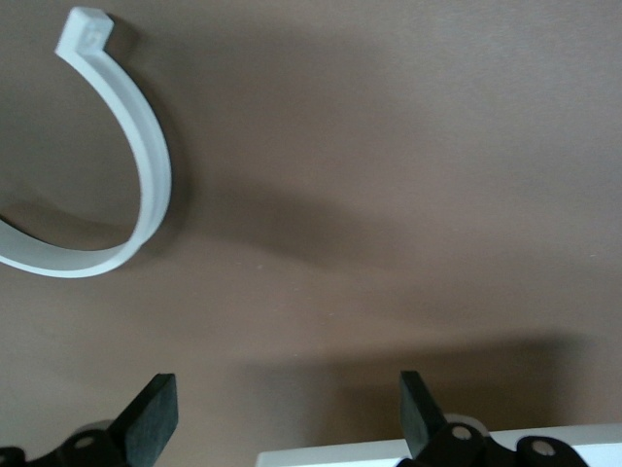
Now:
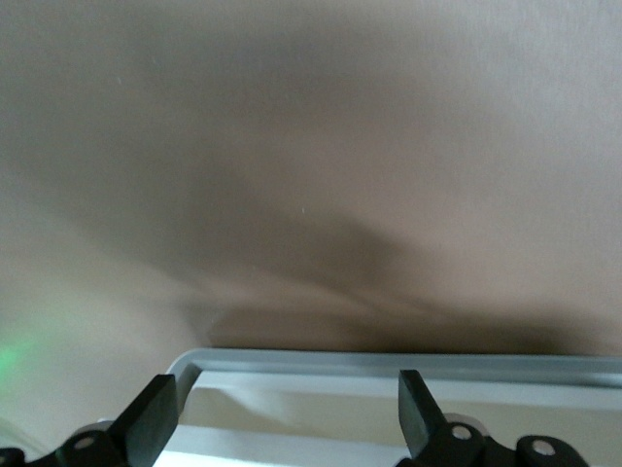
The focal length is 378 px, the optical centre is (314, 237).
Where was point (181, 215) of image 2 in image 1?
[317, 415]
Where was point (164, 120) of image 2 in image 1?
[318, 374]
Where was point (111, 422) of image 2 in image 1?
on the gripper
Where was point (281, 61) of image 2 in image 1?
[395, 353]
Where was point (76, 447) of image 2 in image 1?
on the gripper
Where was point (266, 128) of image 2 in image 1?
[382, 378]
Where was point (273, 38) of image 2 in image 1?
[392, 344]
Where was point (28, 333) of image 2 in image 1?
out of view
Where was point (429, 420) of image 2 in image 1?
on the gripper
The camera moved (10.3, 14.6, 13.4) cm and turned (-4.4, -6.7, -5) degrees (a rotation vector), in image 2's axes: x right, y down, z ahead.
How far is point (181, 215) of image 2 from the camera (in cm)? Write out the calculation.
In image 1: (317, 415)
Lens distortion: small
Without the rotation = (317, 415) rotated by (4.4, 6.7, 5) degrees = (347, 383)
Parallax in y = 383 - 215 = 168 px
Pixels from centre = 383 - 237 = 146 px
Depth = (focal length * move down - pixels from centre * move ahead) / parallax = (378 * 14.6 - 146 * 13.4) / 168 = (5518.8 - 1956.4) / 168 = 3562.4 / 168 = 21.2 cm
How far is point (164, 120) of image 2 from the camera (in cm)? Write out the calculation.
In image 1: (318, 374)
Lens distortion: small
Without the rotation = (318, 374) rotated by (4.4, 6.7, 5) degrees = (351, 344)
Parallax in y = 344 - 120 = 224 px
Pixels from centre = 344 - 237 = 107 px
Depth = (focal length * move down - pixels from centre * move ahead) / parallax = (378 * 14.6 - 107 * 13.4) / 224 = (5518.8 - 1433.8) / 224 = 4085 / 224 = 18.2 cm
